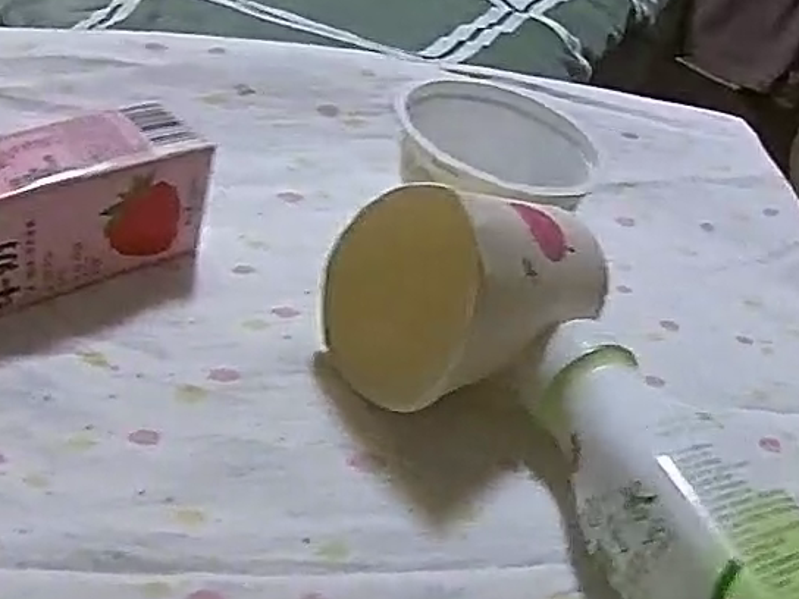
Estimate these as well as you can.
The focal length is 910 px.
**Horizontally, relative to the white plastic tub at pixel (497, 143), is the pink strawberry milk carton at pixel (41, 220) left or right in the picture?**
Left.

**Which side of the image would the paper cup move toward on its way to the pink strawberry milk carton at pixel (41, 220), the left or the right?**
Left.

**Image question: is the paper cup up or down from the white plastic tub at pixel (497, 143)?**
Down.

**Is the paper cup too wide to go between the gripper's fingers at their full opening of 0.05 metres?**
Yes.

